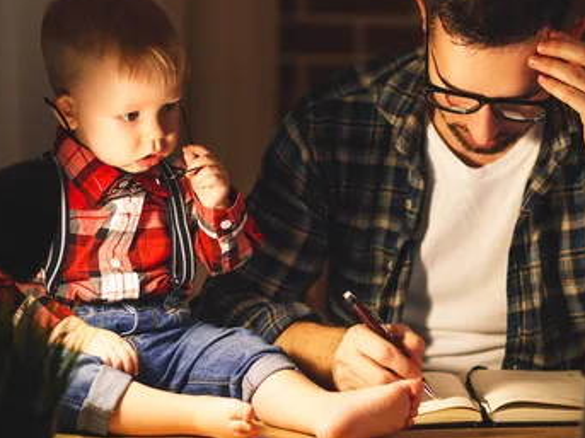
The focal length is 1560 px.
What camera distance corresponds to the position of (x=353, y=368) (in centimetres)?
163

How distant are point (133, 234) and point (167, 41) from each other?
20 cm

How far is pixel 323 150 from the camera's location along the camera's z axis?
207 cm

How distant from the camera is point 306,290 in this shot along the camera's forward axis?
2.07 meters

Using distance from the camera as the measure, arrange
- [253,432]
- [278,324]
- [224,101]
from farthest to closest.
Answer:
[224,101], [278,324], [253,432]

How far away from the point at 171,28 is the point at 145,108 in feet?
0.31

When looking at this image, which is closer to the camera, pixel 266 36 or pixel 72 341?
pixel 72 341

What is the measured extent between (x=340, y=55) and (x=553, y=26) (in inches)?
57.1

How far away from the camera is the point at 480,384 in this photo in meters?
1.70

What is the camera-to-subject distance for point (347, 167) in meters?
2.07

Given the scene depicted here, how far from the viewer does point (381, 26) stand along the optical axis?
3.23 meters

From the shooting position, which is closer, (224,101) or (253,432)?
(253,432)

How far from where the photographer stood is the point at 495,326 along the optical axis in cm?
204

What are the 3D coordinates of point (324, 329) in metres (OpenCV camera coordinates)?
(0.04, 0.13, 1.83)

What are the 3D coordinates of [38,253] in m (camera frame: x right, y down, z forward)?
(-0.23, 0.03, 1.41)

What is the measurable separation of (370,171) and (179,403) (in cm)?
64

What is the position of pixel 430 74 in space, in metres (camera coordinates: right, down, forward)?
(0.17, -0.18, 1.90)

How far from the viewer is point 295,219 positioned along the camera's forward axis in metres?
2.03

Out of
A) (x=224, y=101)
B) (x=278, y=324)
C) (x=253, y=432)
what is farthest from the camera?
(x=224, y=101)

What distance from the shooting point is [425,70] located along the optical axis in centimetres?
193

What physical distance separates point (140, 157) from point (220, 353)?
0.73ft

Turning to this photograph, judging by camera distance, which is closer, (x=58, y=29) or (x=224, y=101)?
(x=58, y=29)

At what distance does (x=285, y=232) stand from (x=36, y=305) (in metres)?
0.54
